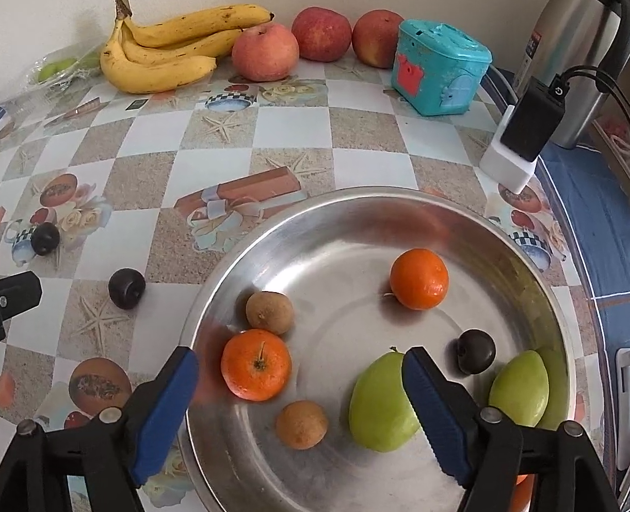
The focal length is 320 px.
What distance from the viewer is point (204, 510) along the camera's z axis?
12.5 cm

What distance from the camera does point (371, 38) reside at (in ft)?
0.987

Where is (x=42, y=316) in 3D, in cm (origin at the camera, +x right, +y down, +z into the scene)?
(-20.5, 4.4, 17.0)

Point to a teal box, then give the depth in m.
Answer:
(441,67), 0.234 m

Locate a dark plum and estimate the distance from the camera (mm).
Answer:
[475,351], 161 mm

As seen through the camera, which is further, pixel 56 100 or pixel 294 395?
pixel 56 100

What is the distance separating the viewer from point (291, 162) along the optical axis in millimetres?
242

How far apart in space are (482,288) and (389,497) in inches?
5.69

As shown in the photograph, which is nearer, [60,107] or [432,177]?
[432,177]

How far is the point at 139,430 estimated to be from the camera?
0.062 m

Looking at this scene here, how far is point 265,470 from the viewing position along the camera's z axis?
0.454 feet

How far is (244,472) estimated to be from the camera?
132 millimetres

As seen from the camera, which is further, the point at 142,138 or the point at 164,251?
the point at 142,138

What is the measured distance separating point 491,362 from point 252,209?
0.188 metres

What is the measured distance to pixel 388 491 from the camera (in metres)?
0.136

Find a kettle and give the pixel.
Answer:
(578,42)

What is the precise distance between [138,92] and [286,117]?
190 millimetres

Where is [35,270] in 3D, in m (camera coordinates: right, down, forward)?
(-0.233, 0.010, 0.188)

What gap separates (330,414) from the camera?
158mm

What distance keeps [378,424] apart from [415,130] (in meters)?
0.253

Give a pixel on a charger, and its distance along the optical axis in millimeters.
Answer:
(531,124), 200 millimeters
